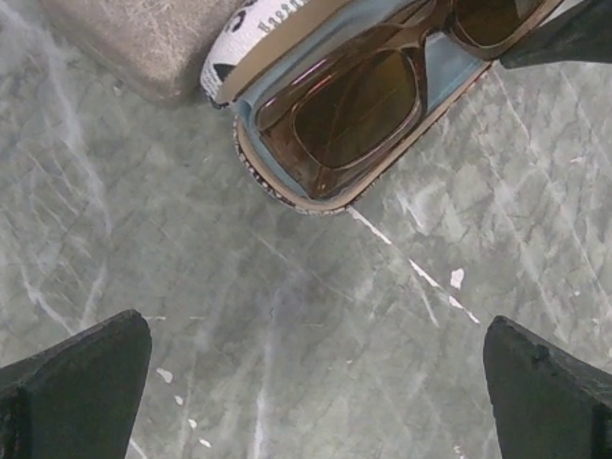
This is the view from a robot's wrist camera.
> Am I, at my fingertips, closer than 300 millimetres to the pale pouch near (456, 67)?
yes
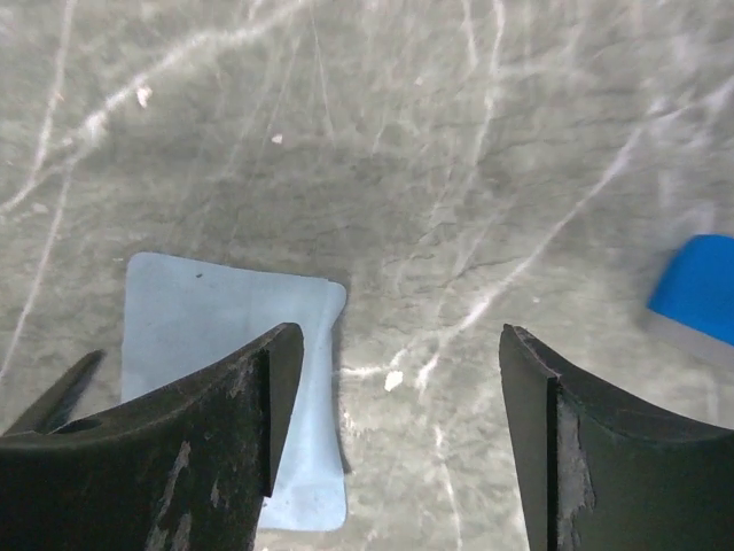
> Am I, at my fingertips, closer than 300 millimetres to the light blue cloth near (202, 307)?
yes
